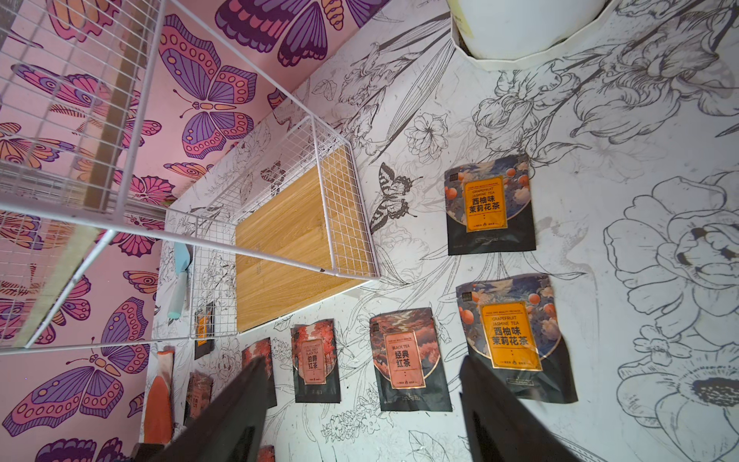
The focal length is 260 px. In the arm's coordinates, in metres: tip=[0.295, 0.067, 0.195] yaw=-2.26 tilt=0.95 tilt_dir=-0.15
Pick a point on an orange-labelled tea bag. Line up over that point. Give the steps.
Orange-labelled tea bag: pixel (490, 208)
Going straight down, the gripper lands at: (481, 341)
Offset right in the image ≈ 0.024 m
Offset up in the image ≈ 0.113 m
Image right, in the arm's axes = (cos(yaw), sin(yaw)) = (cos(-2.26), sin(-2.26)) = (-0.636, -0.772)
Image up, in the arm's axes = (-sin(yaw), cos(yaw)) = (0.772, -0.636)
Move = offset right * image right + offset up * image up = 0.024 * (-0.636, -0.772) + 0.113 * (0.772, -0.636) = (0.072, -0.090) m
Goal = tip + move = (0.295, 0.067) + (0.072, -0.090) = (0.367, -0.023) m
Length of the move = sqrt(0.072^2 + (-0.090)^2) = 0.115 m
Lined up before the move (within 0.02 m)? 0.115 >= 0.02, so no
